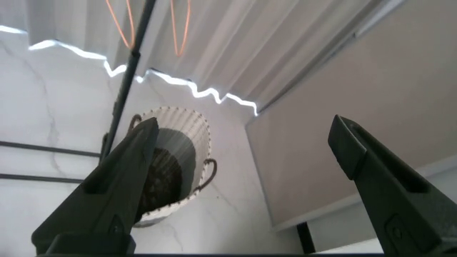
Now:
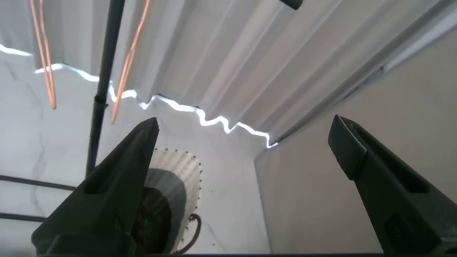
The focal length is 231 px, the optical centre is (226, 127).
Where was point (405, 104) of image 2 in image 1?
[373, 63]
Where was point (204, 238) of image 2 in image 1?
[210, 192]
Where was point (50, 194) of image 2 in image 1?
[68, 159]
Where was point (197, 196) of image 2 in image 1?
[208, 146]
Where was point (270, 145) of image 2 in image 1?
[258, 113]
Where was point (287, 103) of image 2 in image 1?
[272, 72]
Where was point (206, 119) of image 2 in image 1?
[198, 91]
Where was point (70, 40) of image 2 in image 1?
[64, 15]
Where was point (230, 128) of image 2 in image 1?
[220, 99]
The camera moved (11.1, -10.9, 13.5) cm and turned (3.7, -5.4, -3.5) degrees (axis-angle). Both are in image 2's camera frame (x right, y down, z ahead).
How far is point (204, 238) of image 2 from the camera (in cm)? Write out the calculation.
Same point in image 1: (210, 192)
Lens distortion: small
Corrected for the turn = (210, 192) rotated by (-3.7, 5.4, 3.5) degrees = (227, 208)
Shift in y = 208 - 238 = -30 px
Pixels from centre = 208 - 127 = 81 px
Depth = (focal length × move down - pixels from centre × move ahead) / shift = (231 × (-10.9) - 81 × 13.5) / (-30) = (-2517.9 - 1093.5) / (-30) = -3611.4 / (-30) = 120.4 cm
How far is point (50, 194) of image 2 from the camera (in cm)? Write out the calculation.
Same point in image 1: (68, 159)
Lens distortion: small
Corrected for the turn = (68, 159) rotated by (-3.7, 5.4, 3.5) degrees = (95, 163)
Shift in x = 95 - 50 = 45 px
Pixels from centre = 95 - 226 = -131 px
Depth = (focal length × move right - pixels from centre × move ahead) / shift = (231 × 11.1 - (-131) × 13.5) / 45 = (2564.1 - (-1768.5)) / 45 = 4332.6 / 45 = 96.3 cm
